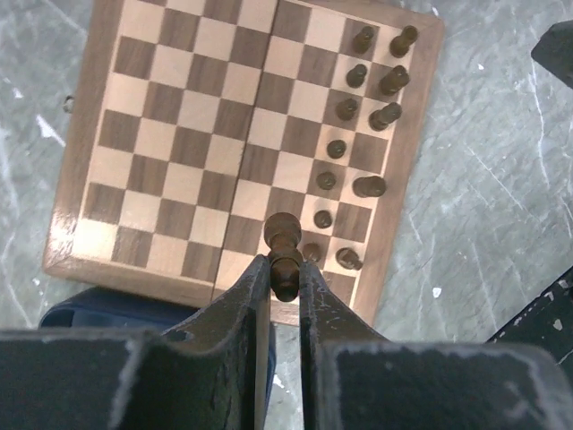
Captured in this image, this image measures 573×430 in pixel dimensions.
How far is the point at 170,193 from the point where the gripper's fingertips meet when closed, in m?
0.207

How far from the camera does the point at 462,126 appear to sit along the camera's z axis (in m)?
0.358

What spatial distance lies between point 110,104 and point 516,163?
0.371 m

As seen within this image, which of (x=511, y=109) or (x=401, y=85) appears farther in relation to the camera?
(x=511, y=109)

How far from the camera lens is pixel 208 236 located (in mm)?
331

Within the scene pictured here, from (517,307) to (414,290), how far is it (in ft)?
0.355

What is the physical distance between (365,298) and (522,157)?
20.6 centimetres

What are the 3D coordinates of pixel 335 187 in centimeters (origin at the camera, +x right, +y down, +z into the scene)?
(4.3, -2.3, 33.3)

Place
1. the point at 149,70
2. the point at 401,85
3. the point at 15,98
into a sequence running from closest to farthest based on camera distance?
1. the point at 401,85
2. the point at 149,70
3. the point at 15,98

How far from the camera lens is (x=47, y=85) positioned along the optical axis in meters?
0.345

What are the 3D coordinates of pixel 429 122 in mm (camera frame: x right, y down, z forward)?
(135, -87, 357)

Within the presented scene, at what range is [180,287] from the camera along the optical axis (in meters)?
0.332

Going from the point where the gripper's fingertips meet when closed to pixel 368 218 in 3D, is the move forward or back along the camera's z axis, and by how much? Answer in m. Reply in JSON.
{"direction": "forward", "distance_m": 0.186}

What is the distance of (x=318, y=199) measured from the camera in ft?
1.091

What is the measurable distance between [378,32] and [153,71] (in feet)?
0.629

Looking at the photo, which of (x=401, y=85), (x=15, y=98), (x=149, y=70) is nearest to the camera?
(x=401, y=85)

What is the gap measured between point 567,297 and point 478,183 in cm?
14.9

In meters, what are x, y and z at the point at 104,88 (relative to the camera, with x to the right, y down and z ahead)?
(-0.149, -0.104, 0.323)

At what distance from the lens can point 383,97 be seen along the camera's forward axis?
330mm

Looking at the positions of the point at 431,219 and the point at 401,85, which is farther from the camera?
the point at 431,219

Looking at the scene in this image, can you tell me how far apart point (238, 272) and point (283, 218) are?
170 millimetres

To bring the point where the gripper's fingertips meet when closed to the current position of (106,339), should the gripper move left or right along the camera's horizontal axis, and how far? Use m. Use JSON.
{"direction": "left", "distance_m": 0.017}

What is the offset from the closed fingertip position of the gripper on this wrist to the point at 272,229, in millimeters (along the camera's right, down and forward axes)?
(-7, -12, 21)

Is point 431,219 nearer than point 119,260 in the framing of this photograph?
No

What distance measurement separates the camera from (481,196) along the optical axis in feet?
1.189

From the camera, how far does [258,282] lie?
0.112 meters

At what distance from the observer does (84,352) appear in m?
0.034
